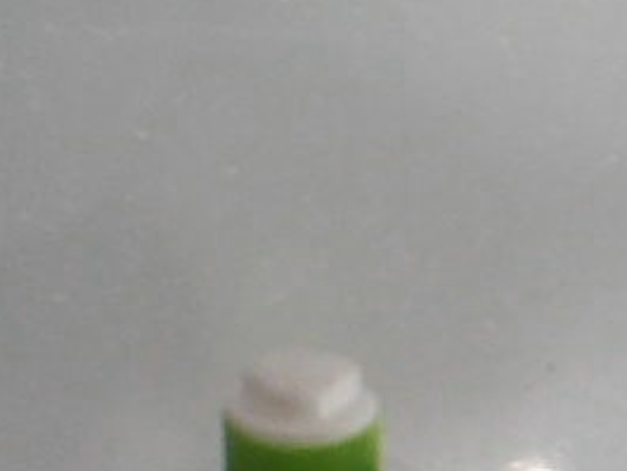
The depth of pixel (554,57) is 6.1 in.
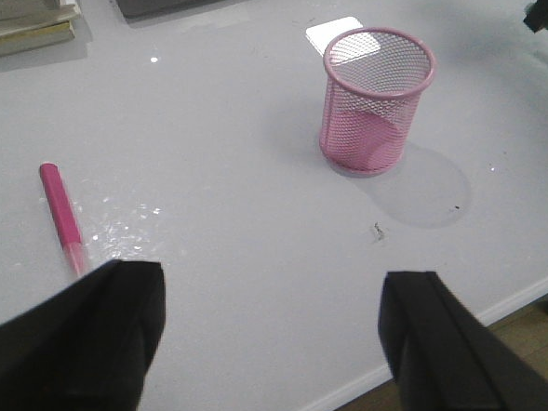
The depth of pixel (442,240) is 15.1 in.
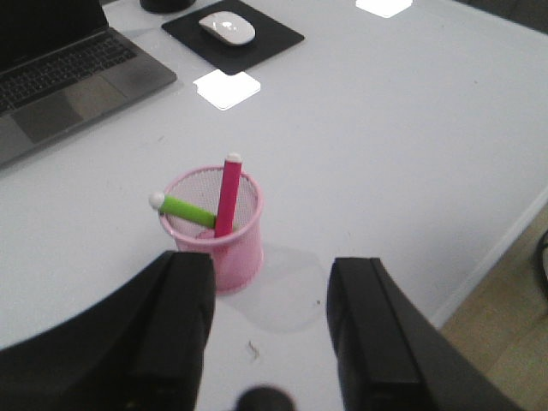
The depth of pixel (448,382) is 2.7 in.
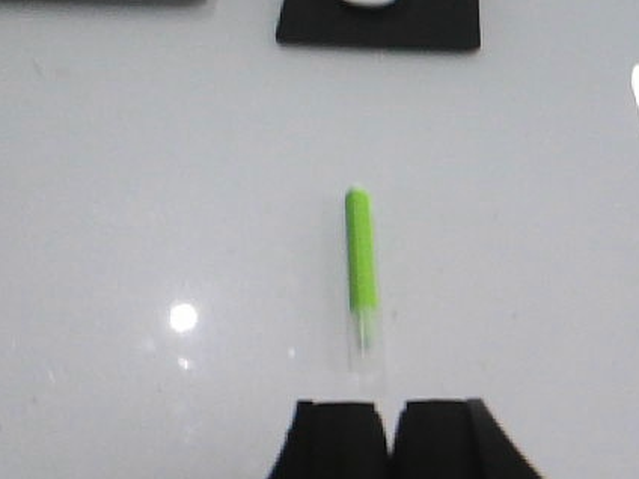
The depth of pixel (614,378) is 16.0 in.
